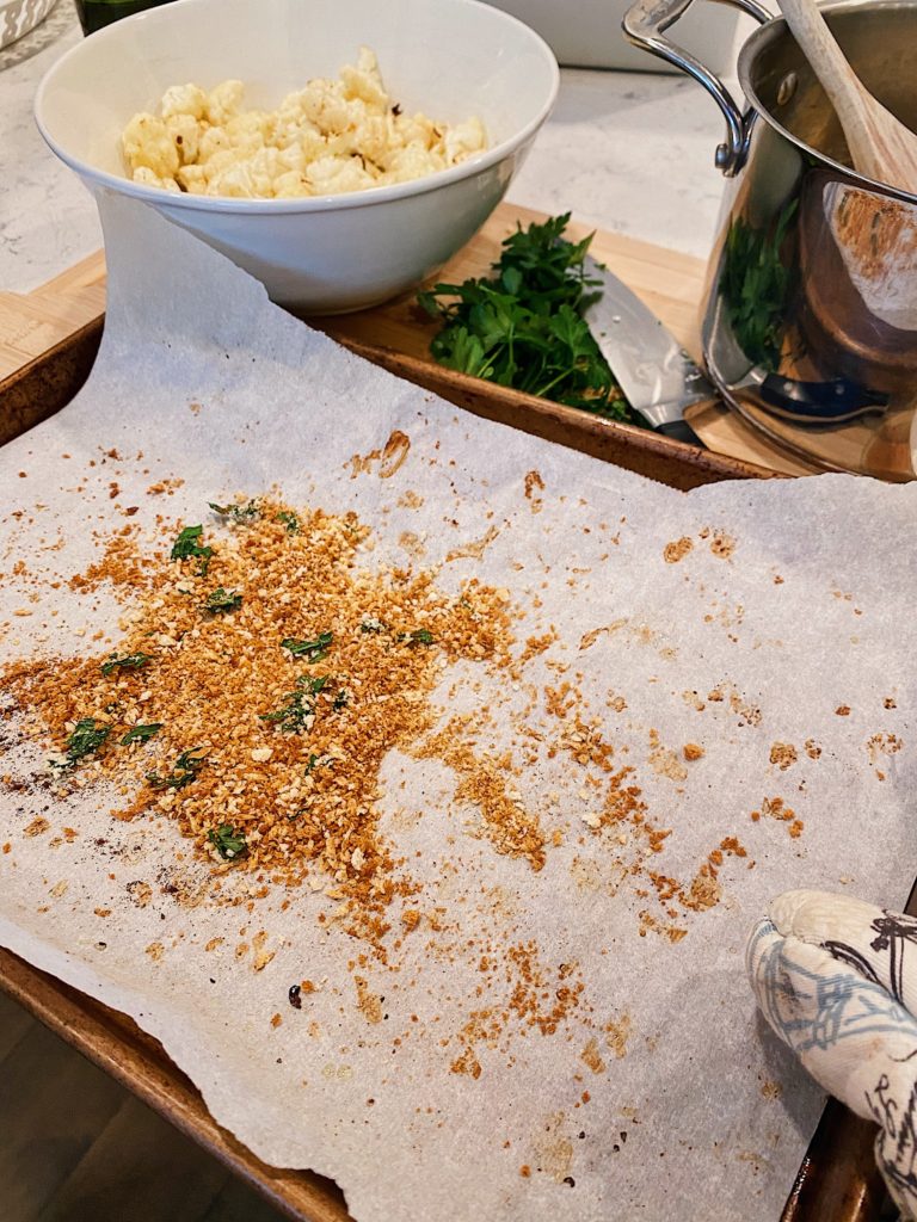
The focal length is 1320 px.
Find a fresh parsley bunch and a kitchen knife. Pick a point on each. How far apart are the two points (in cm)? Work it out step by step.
Fresh parsley bunch: at (528, 322), depth ~ 60.4 cm
Kitchen knife: at (644, 356), depth ~ 59.9 cm
Offset in the image plane ~ 5.4 cm
Depth offset = 60.4 - 59.9 = 0.5 cm
Distance = sqrt(offset in the image plane**2 + depth offset**2) = sqrt(5.4**2 + 0.5**2) = 5.4 cm
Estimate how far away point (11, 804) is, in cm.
47.7
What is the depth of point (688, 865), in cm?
46.2
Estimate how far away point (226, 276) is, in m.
0.578
